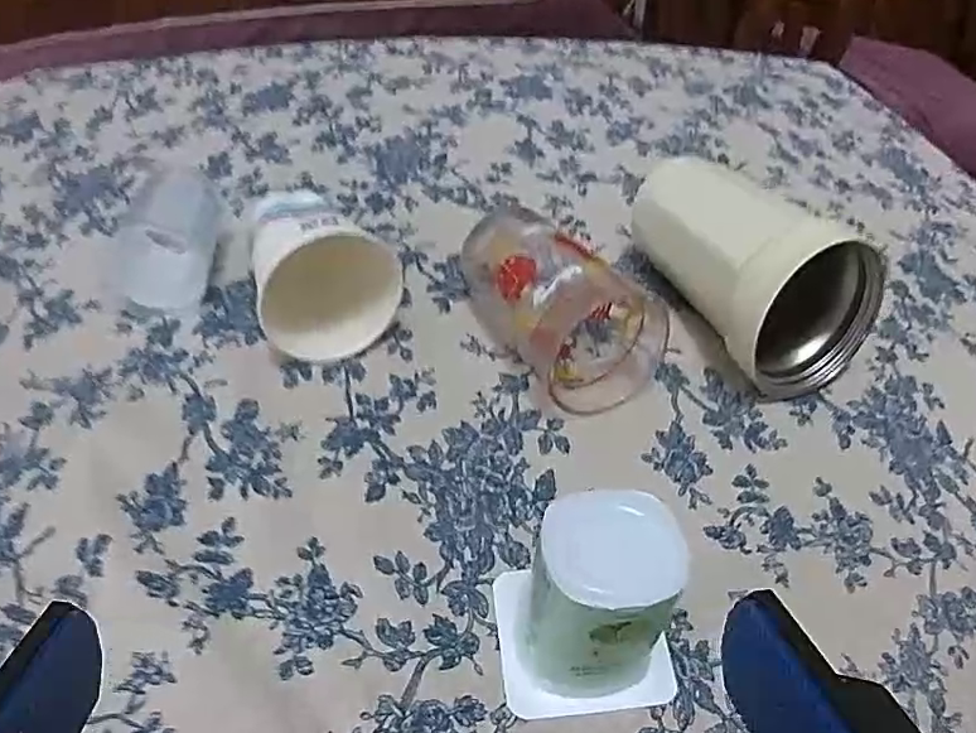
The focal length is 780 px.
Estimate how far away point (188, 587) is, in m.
0.287
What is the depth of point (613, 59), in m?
0.742
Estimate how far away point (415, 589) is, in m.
0.290
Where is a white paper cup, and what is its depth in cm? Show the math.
Location: (322, 276)
Edge pixels: (255, 287), (399, 260)
Apparent size = √((399 − 255)² + (287 − 260)²) = 147 px
Actual size ≈ 7.0 cm
Distance from the camera = focal length × actual size / apparent size = 780 × 7.0 / 147 = 37.1 cm
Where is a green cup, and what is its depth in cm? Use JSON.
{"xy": [602, 592], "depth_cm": 22.1}
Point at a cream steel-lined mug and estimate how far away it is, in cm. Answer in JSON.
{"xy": [763, 274], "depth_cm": 32.8}
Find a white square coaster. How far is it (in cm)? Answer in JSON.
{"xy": [535, 695], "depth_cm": 25.6}
